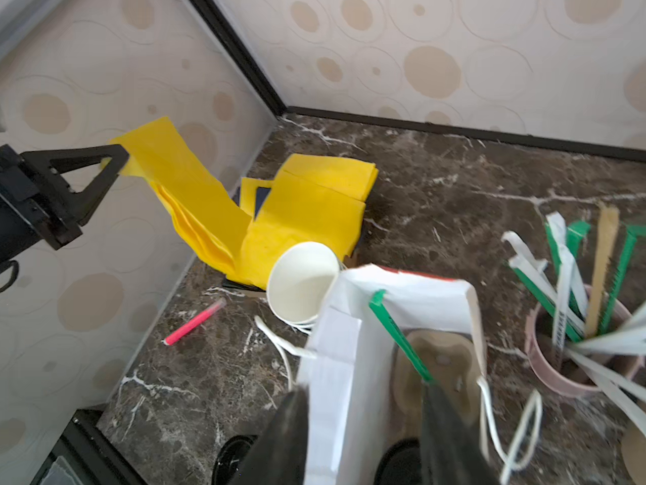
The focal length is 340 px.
- Which way should the brown pulp tray at (438, 362) slide to get farther from the centre of the photo, left or right?
[A] right [B] left
- [A] right
- Which side of centre would the brown pulp tray at (438, 362) appear on in a copy of this photo wrongly mirrored left-to-right twice, right or left?
[A] right [B] left
- [A] right
